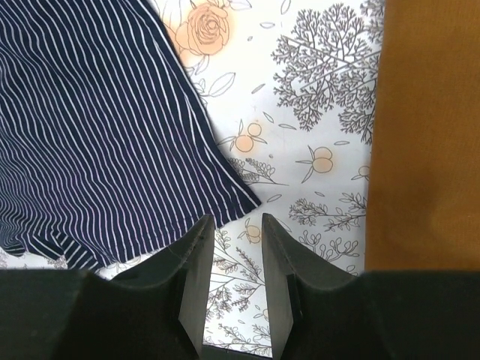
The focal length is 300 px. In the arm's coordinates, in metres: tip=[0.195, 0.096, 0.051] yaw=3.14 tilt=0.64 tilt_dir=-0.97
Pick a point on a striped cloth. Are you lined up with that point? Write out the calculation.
Striped cloth: at (114, 165)
Spot straight below the gripper: (264, 192)
Error right in the image ≈ -0.118 m
Error up in the image ≈ 0.005 m
Image right, in the arm's axes = (cos(yaw), sin(yaw)) = (cos(3.14), sin(3.14)) = (-1.000, 0.002)
Image up, in the arm's axes = (-sin(yaw), cos(yaw)) = (-0.002, -1.000)
Move = error right × image right + error up × image up = -0.118 × (-1.000, 0.002) + 0.005 × (-0.002, -1.000) = (0.118, -0.005) m
New position = tip + move = (0.195, 0.096) + (0.118, -0.005) = (0.313, 0.091) m
Distance to move = √(0.118² + (-0.005)²) = 0.118 m
Lined up (within 0.02 m)? 0.118 ≥ 0.02, so no
